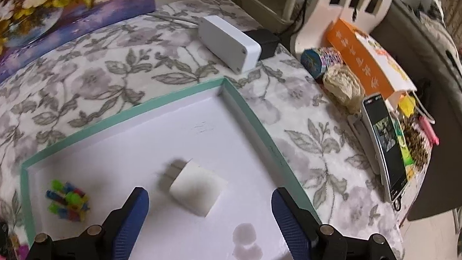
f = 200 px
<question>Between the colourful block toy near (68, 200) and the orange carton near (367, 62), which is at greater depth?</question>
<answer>The farther one is the orange carton.</answer>
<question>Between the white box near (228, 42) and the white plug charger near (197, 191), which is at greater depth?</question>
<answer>The farther one is the white box.</answer>
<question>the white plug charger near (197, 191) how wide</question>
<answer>Around 0.042 meters across.</answer>
